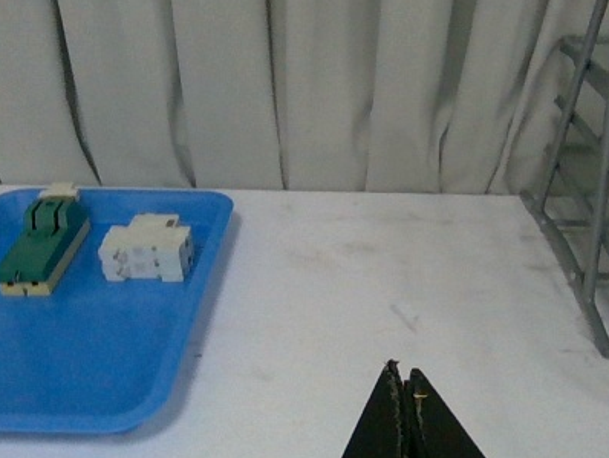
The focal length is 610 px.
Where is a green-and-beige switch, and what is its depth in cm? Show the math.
Pixel: (43, 244)
Endpoints: (20, 232), (72, 259)
Size in pixels = sqrt((72 - 20)^2 + (259 - 232)^2) = 59 px
Actual size ≈ 5.4 cm
Depth = focal length * actual size / size in pixels = 610 * 5.4 / 59 = 55.8 cm
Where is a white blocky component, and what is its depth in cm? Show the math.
Pixel: (147, 250)
Endpoints: (100, 248), (192, 248)
Size in pixels = 192 - 100 = 92 px
Actual size ≈ 8.1 cm
Depth = focal length * actual size / size in pixels = 610 * 8.1 / 92 = 53.7 cm
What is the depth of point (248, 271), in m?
0.585
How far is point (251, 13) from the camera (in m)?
0.586
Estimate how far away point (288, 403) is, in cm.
44.5
